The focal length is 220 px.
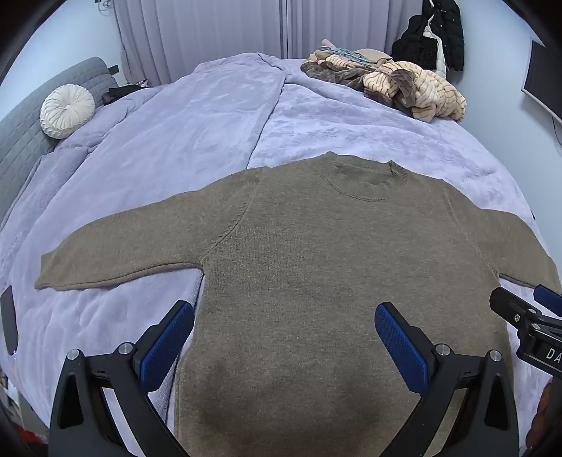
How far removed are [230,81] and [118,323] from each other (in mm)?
866

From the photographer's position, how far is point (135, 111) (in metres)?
0.580

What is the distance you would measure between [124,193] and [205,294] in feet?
0.881

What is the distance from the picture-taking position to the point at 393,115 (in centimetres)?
43.6

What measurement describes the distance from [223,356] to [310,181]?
0.834 ft

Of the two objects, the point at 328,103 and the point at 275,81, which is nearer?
the point at 328,103

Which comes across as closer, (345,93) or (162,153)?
(162,153)

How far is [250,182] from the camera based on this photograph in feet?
1.036

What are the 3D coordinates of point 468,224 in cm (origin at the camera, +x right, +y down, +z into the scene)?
(30.8, -2.5, 26.3)

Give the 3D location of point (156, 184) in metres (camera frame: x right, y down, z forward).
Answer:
(-0.226, -0.099, 0.332)

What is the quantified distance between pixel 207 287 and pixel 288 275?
0.294 ft

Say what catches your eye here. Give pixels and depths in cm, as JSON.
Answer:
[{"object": "bed", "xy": [176, 148], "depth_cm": 38.7}, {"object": "brown sweater", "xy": [316, 267], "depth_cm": 23.7}]

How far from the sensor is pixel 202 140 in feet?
1.327

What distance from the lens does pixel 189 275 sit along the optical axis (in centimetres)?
23.9

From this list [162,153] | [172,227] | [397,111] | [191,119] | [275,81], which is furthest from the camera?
[275,81]

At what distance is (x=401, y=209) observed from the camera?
0.936 ft

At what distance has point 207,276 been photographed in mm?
229

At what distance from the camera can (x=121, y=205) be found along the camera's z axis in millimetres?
300
